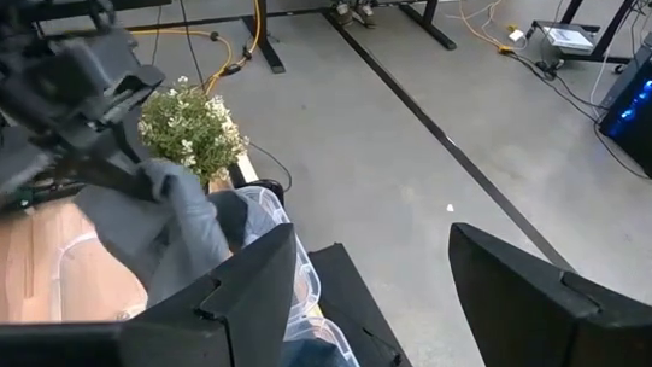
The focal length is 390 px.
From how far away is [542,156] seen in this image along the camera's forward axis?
2.207 metres

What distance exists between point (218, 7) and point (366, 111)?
166.0 cm

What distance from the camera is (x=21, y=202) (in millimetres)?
637

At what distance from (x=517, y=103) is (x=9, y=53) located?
278.0cm

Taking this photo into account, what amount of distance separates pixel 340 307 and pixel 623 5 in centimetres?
293.2

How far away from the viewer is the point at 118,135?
31.6 cm

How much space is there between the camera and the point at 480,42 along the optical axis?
10.162ft

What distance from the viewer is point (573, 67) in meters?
2.945

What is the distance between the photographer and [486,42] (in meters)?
3.105

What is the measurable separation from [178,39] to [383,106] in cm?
151.6

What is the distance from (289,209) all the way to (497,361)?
1728 mm

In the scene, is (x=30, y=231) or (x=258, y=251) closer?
(x=258, y=251)

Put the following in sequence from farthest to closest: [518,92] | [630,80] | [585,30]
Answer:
[585,30] → [518,92] → [630,80]

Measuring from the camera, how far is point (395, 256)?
5.465ft

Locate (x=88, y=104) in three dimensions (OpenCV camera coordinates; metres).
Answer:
(-0.177, -0.059, 0.295)

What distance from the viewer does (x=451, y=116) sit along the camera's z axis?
7.841 feet

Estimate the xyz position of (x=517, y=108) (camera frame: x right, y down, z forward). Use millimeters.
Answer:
(1269, -498, 2517)

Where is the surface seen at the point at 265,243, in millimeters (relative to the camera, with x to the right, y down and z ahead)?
(-14, 14, 91)

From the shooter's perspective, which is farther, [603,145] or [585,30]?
[585,30]

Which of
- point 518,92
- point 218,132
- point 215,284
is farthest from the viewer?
point 518,92

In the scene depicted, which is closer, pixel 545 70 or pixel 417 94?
pixel 417 94

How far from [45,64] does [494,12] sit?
393.1 centimetres

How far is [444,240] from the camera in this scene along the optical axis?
1739 millimetres
